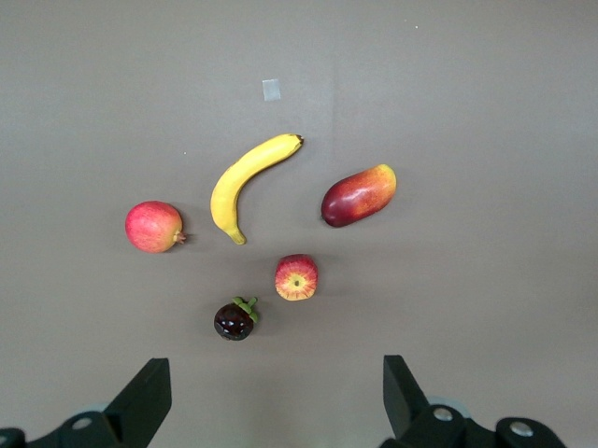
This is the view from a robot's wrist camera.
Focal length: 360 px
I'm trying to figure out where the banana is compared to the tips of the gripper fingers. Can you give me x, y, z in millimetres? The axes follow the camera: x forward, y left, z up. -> [352, 22, 175]
